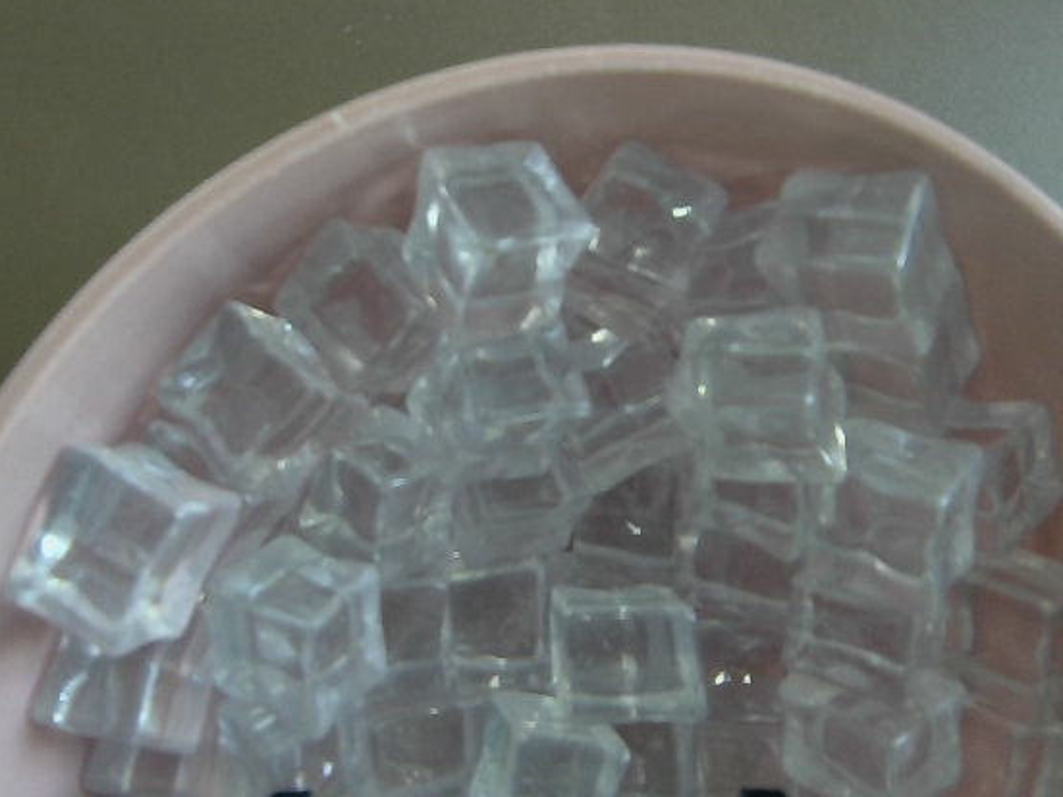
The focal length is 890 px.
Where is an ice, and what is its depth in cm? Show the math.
Location: (122, 550)
Edges: (77, 635), (162, 458)
Size in the image = sqrt((162 - 77)**2 + (635 - 458)**2) = 196 px
Real size ~ 2.7 cm
Distance from the camera = focal length * real size / size in the image = 890 * 2.7 / 196 = 12.3 cm
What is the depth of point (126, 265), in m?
0.109
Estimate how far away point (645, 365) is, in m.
0.152
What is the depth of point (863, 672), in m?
0.160
